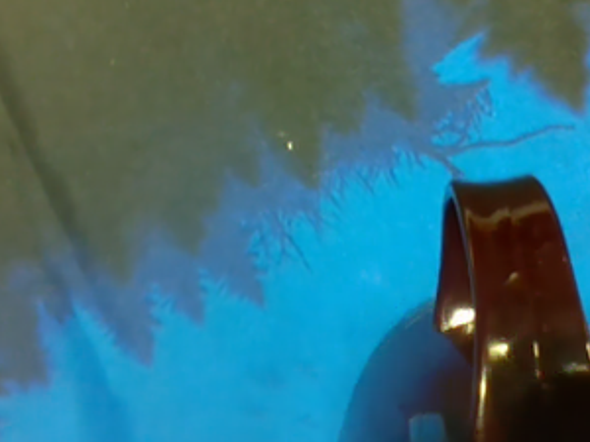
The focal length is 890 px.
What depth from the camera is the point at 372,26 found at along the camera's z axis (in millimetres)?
349

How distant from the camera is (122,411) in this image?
1.152ft

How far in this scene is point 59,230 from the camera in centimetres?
35.6

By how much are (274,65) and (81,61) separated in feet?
0.24

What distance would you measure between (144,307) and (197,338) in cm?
2.4

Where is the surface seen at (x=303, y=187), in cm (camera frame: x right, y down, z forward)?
(0.4, -1.3, 35.0)

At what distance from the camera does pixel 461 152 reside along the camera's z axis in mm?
343

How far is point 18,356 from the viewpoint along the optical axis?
35.5 centimetres

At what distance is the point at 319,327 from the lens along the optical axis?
0.35 m

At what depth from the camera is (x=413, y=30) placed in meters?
0.35

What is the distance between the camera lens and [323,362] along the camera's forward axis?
347 mm

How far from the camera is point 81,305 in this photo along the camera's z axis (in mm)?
354

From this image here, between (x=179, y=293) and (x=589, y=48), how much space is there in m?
0.19

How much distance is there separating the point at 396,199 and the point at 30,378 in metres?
0.16

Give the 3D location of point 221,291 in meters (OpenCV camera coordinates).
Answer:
(-0.029, 0.028, 0.351)

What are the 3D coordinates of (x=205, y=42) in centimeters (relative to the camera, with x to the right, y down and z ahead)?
(-3.5, -7.0, 35.5)

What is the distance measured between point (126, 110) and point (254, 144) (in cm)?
5.1

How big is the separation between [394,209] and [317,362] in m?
0.07
